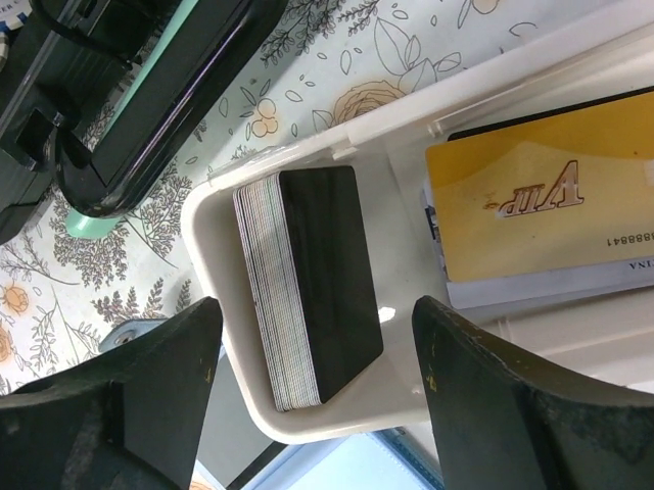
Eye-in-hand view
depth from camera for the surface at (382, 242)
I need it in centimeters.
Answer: 19.6
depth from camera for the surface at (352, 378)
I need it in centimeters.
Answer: 17.4
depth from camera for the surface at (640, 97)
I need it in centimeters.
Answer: 14.7
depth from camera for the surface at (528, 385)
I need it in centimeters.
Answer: 7.3
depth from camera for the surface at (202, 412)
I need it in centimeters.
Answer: 12.4
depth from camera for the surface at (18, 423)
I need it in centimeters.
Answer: 4.9
